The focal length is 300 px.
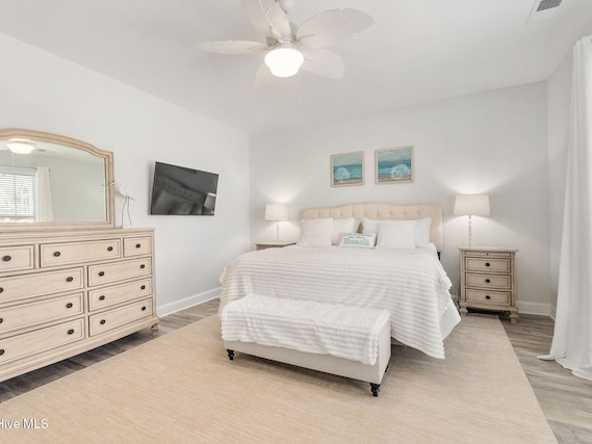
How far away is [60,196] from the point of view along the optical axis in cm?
277

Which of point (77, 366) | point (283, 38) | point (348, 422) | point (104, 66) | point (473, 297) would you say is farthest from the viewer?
point (473, 297)

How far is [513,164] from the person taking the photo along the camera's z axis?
157 inches

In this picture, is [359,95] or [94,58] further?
[359,95]

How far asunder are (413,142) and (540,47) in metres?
1.71

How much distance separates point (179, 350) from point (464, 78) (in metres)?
4.38

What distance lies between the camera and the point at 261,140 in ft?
18.5

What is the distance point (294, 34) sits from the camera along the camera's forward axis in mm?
2138

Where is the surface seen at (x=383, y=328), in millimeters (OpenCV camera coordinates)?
(626, 763, 2163)

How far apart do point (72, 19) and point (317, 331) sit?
309 cm

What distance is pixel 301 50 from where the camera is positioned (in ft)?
7.47

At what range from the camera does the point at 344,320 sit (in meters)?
2.18

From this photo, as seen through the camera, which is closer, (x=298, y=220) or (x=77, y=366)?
(x=77, y=366)

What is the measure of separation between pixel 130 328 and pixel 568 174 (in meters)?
4.29

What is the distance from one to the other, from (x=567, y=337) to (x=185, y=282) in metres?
4.22

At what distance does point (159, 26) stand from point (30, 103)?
1.42 meters

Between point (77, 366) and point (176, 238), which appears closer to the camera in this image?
point (77, 366)

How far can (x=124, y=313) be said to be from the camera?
115 inches

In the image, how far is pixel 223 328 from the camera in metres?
2.54

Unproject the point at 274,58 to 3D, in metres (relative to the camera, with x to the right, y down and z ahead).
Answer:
(-0.16, -1.19, 2.16)

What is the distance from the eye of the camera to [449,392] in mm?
2120

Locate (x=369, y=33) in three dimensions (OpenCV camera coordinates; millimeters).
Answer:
(640, -1638, 2616)

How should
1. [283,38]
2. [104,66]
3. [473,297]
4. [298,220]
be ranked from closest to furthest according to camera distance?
[283,38] → [104,66] → [473,297] → [298,220]
